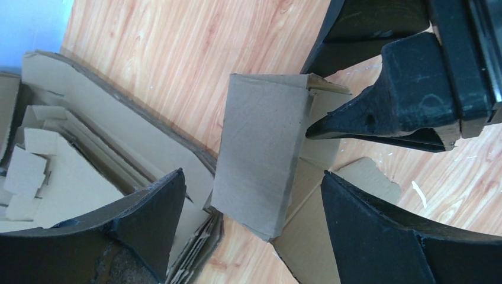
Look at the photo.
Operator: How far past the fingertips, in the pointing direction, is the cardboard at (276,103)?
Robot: 1.1in.
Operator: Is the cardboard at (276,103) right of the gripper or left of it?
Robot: Right.
